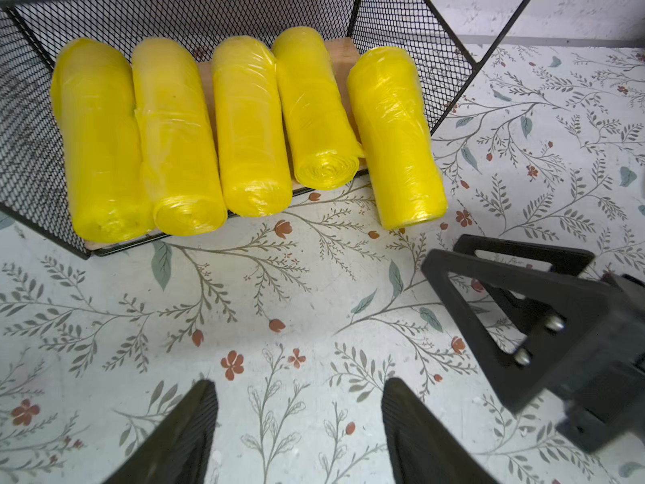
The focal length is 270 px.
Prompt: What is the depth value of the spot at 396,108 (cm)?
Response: 20.1

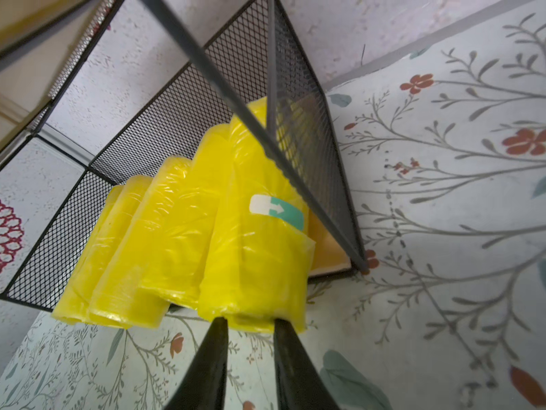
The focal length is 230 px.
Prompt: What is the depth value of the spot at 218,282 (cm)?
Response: 9.3

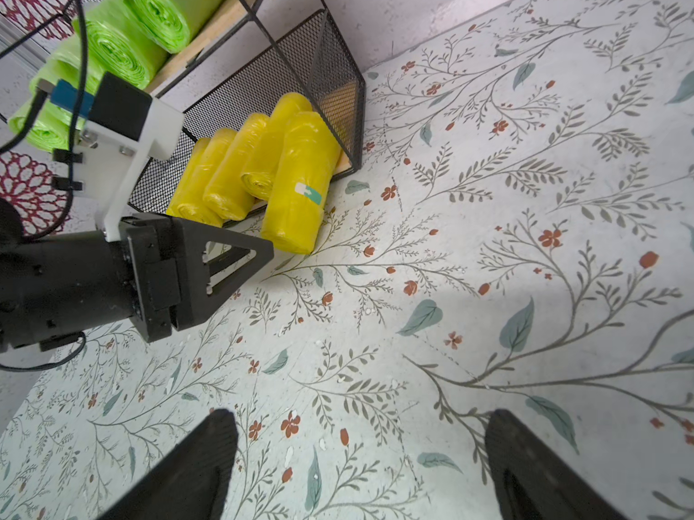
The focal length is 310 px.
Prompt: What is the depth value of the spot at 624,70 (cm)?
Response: 22.0

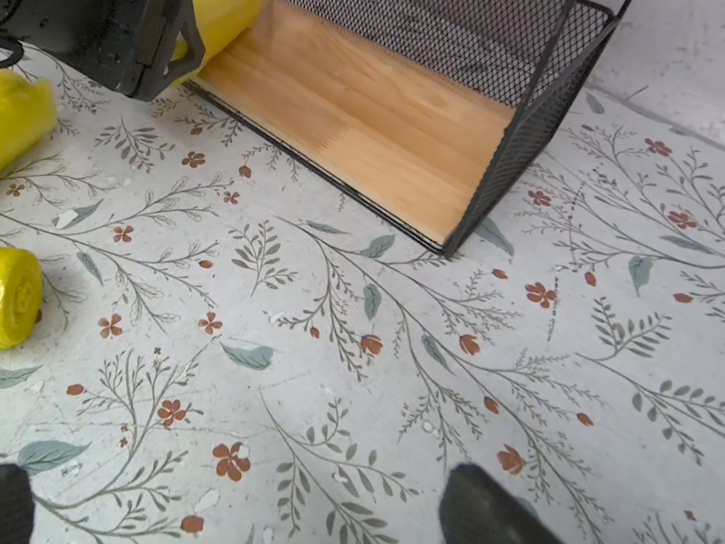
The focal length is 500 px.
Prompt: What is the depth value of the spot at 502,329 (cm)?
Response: 31.0

